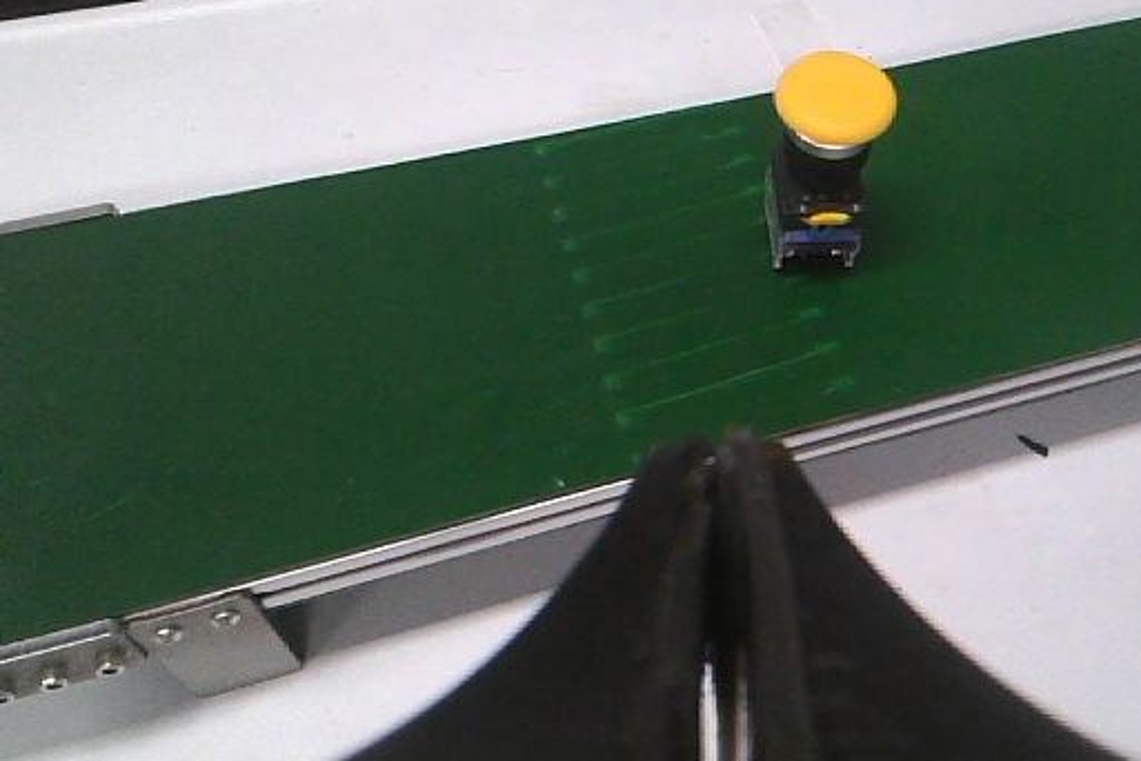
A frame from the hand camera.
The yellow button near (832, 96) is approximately four centimetres in width.
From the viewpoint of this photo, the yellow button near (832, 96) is thirty-four centimetres away.
